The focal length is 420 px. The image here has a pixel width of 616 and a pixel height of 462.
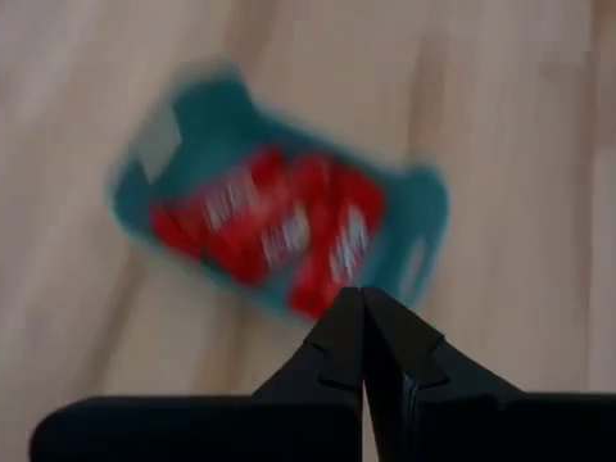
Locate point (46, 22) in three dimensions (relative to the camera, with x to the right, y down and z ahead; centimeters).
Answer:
(-17.4, -13.9, 27.8)

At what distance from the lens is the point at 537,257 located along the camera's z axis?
0.876ft

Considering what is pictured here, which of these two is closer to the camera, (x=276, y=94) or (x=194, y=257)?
(x=194, y=257)

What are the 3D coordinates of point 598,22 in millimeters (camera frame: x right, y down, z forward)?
(236, -170, 331)

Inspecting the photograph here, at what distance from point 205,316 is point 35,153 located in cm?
14.4

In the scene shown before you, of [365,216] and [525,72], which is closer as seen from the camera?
[365,216]

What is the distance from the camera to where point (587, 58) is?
32.0 cm

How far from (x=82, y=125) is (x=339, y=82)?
0.169 m

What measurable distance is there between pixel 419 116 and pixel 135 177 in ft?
0.621

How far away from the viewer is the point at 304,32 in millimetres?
297

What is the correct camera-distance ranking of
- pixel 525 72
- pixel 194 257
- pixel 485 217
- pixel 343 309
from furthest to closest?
pixel 525 72 → pixel 485 217 → pixel 194 257 → pixel 343 309

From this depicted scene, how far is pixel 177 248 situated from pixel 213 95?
0.086 meters

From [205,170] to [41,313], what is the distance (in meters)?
0.120

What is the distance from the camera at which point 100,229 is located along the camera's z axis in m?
0.243

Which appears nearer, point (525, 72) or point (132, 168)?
point (132, 168)

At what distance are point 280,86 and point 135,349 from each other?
0.188 metres

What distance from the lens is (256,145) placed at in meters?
0.256

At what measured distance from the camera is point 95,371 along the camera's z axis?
221 mm

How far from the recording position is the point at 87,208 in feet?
0.807

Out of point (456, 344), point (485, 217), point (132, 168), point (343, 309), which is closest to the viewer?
point (343, 309)

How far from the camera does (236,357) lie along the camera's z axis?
9.08 inches

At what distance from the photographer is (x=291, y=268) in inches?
9.24

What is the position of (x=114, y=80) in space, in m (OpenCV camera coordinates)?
(-0.126, -0.098, 0.272)
